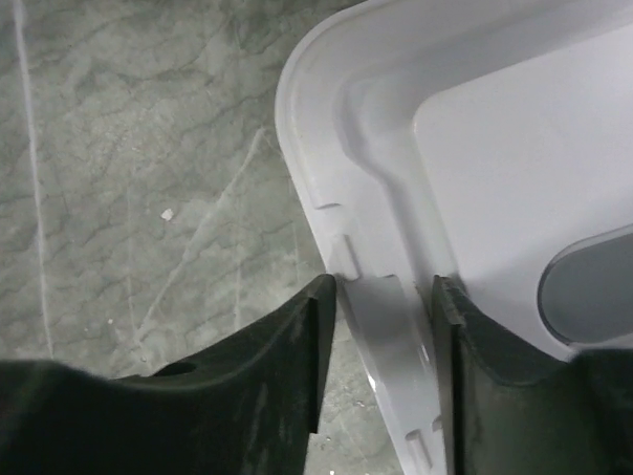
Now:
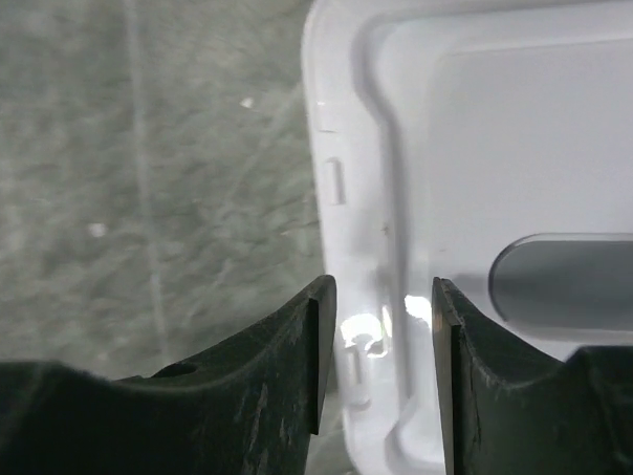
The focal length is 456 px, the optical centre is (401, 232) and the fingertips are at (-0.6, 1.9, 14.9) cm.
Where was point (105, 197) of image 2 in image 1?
out of view
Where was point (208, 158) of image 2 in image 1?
[122, 275]
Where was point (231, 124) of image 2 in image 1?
[149, 237]
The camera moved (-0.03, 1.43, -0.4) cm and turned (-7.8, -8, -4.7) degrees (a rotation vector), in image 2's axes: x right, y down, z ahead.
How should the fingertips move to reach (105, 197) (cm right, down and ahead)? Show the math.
In image 1: out of view, so can't triangulate
Depth ≈ 19.8 cm
Right of the camera = (x - centre x) × depth / focal length = (105 - 401) × 19.8 / 456 = -12.9 cm
Down from the camera = (y - centre y) × depth / focal length = (197 - 232) × 19.8 / 456 = -1.5 cm
From the fingertips = (right, down, depth) - fingertips = (-12.9, -1.5, 19.8) - (-0.6, 1.9, 14.9) = (-12.3, -3.4, 4.9) cm
Between the fingers? no
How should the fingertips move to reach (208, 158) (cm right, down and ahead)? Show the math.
In image 1: (122, 275)
Lens distortion: small
Corrected for the turn = (122, 275) rotated by (7.8, 8, 4.7) degrees = (203, 193)
Disparity in y = 193 - 158 = 35 px
Pixels from centre = 193 - 232 = -39 px
Depth = (focal length × move down - pixels from centre × move ahead) / disparity = (456 × 1.43 - (-39) × (-0.4)) / 35 = (652.08 - 15.6) / 35 = 636.48 / 35 = 18.2 cm
Right of the camera = (x - centre x) × depth / focal length = (208 - 401) × 18.2 / 456 = -7.7 cm
Down from the camera = (y - centre y) × depth / focal length = (158 - 232) × 18.2 / 456 = -3.0 cm
From the fingertips = (right, down, depth) - fingertips = (-7.7, -3.0, 18.2) - (-0.6, 1.9, 14.9) = (-7.1, -4.9, 3.3) cm
Between the fingers? no
